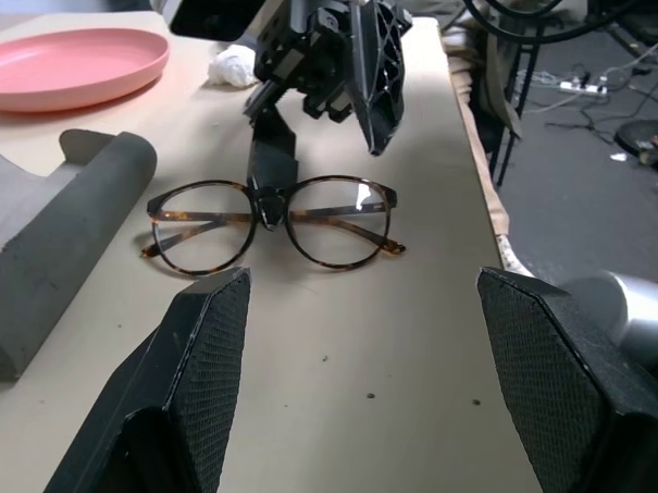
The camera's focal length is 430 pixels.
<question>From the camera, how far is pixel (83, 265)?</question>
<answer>roughly 203 mm</answer>
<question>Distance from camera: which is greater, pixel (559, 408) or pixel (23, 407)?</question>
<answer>pixel (23, 407)</answer>
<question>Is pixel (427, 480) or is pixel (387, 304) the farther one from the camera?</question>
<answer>pixel (387, 304)</answer>
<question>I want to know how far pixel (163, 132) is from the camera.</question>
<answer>roughly 341 mm</answer>
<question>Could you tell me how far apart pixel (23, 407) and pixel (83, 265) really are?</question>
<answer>roughly 68 mm</answer>
